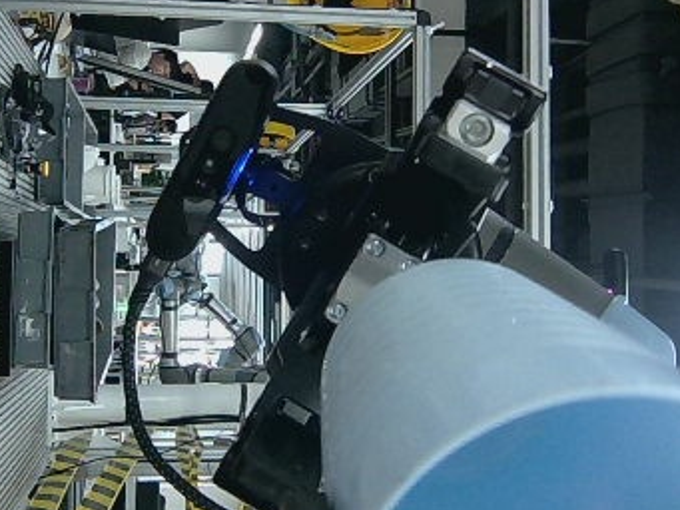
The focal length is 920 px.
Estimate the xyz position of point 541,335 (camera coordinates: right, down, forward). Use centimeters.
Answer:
(3.5, 1.4, 16.5)

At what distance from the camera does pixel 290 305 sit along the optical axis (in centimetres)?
33.0

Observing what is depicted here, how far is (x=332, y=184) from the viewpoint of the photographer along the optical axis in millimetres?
324

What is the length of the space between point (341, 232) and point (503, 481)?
0.423 ft

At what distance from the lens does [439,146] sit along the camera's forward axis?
260 millimetres

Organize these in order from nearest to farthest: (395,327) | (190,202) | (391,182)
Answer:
(395,327) < (391,182) < (190,202)

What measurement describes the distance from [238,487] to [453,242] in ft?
0.326

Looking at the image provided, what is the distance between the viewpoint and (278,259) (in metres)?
0.329

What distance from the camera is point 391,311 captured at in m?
0.194

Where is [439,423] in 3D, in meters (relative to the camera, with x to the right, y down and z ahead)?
(0.015, 0.026, 0.144)

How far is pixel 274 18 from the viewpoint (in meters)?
1.861

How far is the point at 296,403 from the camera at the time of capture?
285 mm

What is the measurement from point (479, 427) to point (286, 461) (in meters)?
0.155

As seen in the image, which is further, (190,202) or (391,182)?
(190,202)

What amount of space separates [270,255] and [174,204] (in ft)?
0.176

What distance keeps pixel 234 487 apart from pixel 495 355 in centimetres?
15.1

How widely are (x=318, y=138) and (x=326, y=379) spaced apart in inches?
6.36

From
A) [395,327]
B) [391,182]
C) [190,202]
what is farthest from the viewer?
[190,202]

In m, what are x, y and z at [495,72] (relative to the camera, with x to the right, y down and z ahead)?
(0.042, -0.050, 0.254)

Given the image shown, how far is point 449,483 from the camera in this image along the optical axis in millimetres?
204

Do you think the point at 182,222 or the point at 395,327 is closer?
the point at 395,327

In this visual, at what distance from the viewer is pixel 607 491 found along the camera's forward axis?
19.8 centimetres
